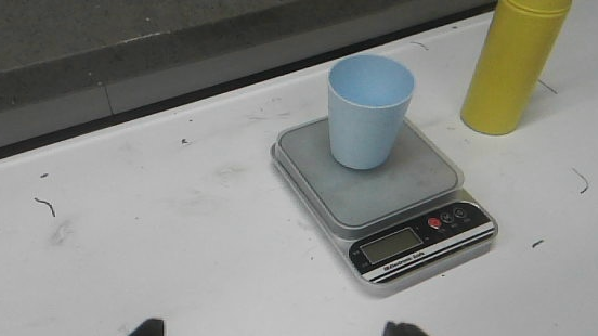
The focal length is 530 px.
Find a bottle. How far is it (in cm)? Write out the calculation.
Position in the image: (525, 26)
Edges: (483, 48), (539, 72)
Apparent size = sqrt((539 - 483)^2 + (72 - 48)^2) = 61 px
Actual size ≈ 6.1 cm
Distance from the camera = focal length * actual size / apparent size = 530 * 6.1 / 61 = 53.0 cm
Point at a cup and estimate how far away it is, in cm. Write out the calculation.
Position in the image: (372, 87)
Edges: (343, 165), (380, 56)
Apparent size = sqrt((380 - 343)^2 + (165 - 56)^2) = 115 px
Actual size ≈ 10.1 cm
Distance from the camera = focal length * actual size / apparent size = 530 * 10.1 / 115 = 46.5 cm
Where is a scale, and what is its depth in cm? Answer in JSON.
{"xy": [401, 219], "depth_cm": 48.2}
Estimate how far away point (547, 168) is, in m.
0.563
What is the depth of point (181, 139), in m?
0.585
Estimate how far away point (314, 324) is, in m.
0.440
